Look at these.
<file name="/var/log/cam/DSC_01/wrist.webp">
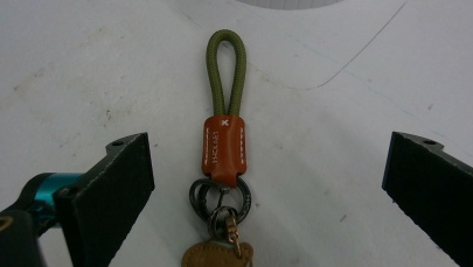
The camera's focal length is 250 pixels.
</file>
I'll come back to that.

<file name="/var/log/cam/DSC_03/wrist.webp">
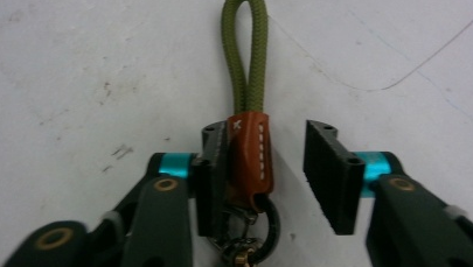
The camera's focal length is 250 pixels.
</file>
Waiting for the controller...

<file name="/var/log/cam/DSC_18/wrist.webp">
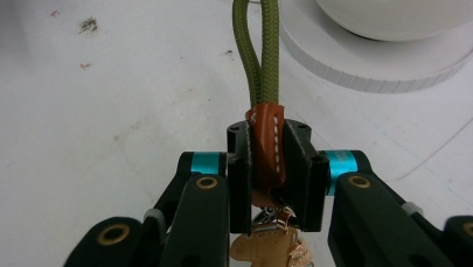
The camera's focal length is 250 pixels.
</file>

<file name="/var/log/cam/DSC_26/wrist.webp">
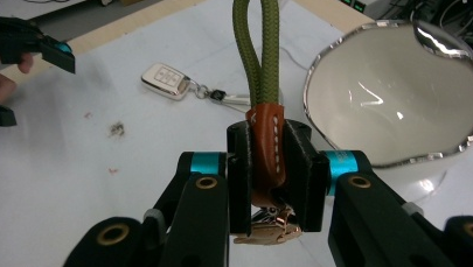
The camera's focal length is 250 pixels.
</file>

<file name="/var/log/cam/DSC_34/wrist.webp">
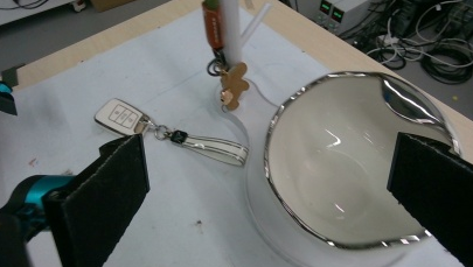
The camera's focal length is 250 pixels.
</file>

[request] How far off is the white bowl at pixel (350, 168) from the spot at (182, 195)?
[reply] Straight line: 167 mm.
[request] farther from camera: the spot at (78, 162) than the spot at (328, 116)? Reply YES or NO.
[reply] YES
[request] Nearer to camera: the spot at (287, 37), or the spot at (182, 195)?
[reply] The spot at (182, 195) is closer to the camera.
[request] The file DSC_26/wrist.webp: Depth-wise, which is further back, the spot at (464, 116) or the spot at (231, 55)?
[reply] The spot at (231, 55), by depth.
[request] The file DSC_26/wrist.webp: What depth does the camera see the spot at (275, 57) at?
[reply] Around 102 mm.
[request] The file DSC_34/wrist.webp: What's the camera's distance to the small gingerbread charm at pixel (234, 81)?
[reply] Somewhere near 259 mm.
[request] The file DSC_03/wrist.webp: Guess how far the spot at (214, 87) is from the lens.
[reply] The depth is 123 mm.
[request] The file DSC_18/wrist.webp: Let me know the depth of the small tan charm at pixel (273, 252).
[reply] 95 mm.
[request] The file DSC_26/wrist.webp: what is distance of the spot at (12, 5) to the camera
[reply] It's roughly 1542 mm from the lens.
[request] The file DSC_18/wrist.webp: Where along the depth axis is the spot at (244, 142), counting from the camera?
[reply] It's 87 mm away.
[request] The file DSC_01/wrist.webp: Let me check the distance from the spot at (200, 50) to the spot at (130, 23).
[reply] About 62 mm apart.
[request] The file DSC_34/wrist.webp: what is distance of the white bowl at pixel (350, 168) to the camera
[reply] Looks like 243 mm.
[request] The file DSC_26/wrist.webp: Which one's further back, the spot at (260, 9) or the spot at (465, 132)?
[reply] It's the spot at (260, 9).
